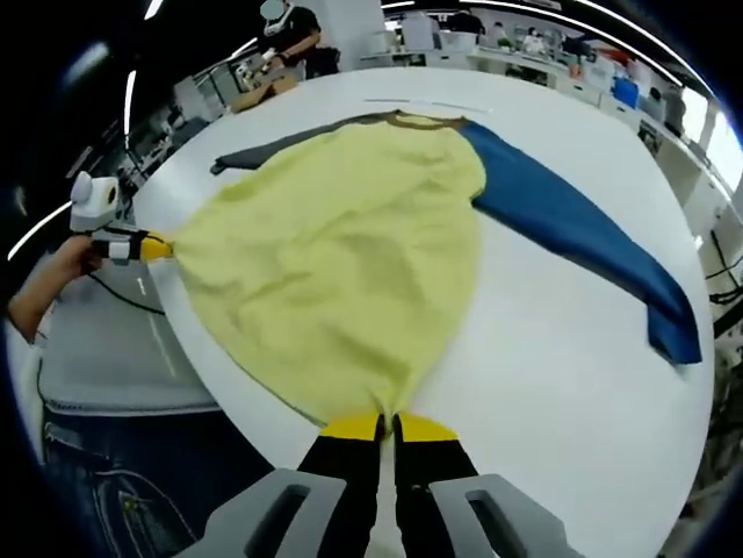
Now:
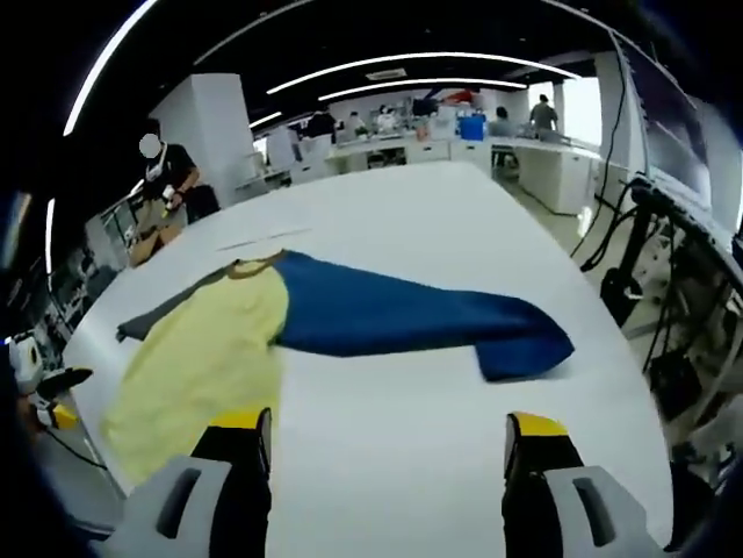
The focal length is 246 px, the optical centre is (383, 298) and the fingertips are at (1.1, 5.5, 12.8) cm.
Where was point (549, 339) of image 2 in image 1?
[689, 338]
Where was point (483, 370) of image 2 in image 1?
[650, 333]
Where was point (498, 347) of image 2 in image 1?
[662, 320]
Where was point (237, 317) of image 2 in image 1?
[414, 164]
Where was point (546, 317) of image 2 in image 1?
[692, 319]
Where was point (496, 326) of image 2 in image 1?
[665, 301]
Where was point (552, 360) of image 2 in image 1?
[686, 358]
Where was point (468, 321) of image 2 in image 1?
[650, 282]
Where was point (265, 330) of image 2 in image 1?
[462, 186]
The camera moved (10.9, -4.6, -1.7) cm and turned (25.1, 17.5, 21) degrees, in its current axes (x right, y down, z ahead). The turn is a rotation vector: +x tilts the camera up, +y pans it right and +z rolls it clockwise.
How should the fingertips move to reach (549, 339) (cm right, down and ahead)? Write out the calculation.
Same point in image 1: (689, 338)
Lens distortion: too large to triangulate
Depth: about 17.6 cm
Right of the camera: about 14.4 cm
Down from the camera: about 3.5 cm
From the fingertips = (right, down, depth) - fingertips = (14.4, 3.5, 17.6) - (1.1, 5.5, 12.8) = (13.3, -2.0, 4.8) cm
Would closing now pinch that exact spot? no
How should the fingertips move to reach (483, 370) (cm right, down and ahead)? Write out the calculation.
Same point in image 1: (650, 333)
Lens distortion: too large to triangulate
Depth: about 17.3 cm
Right of the camera: about 7.7 cm
Down from the camera: about 5.5 cm
From the fingertips = (right, down, depth) - fingertips = (7.7, 5.5, 17.3) - (1.1, 5.5, 12.8) = (6.6, 0.0, 4.5) cm
Would closing now pinch that exact spot? no
